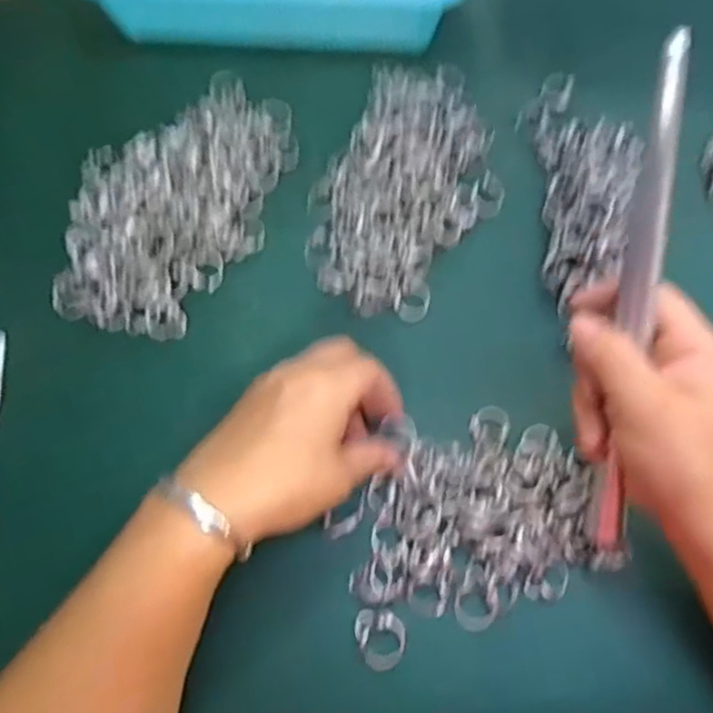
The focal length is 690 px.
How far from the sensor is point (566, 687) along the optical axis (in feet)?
1.17

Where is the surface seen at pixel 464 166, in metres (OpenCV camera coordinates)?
(0.072, -0.125, 0.452)

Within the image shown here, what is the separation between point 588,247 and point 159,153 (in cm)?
26.9

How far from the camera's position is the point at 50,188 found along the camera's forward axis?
481mm

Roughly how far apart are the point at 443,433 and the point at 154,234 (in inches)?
8.34

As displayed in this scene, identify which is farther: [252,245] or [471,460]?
[252,245]

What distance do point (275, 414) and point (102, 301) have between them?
156 mm

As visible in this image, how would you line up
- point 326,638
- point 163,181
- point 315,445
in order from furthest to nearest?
1. point 163,181
2. point 326,638
3. point 315,445

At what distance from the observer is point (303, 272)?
17.38 inches

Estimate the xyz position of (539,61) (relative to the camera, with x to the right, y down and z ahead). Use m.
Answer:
(0.134, -0.215, 0.492)

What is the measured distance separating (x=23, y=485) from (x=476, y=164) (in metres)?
0.34

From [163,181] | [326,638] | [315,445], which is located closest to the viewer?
[315,445]

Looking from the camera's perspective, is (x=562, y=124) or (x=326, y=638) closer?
(x=326, y=638)

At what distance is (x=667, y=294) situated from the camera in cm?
30.9

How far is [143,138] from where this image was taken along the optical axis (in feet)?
1.46

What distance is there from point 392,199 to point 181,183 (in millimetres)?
128

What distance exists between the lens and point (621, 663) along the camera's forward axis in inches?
14.12

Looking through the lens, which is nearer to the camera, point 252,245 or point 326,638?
point 326,638

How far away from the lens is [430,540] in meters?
0.37

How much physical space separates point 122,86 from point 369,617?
0.39 m

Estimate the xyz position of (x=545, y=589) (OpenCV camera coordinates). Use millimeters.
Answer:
(102, 125, 364)

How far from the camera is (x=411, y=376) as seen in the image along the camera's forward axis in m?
0.44

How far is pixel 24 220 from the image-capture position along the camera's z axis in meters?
0.47
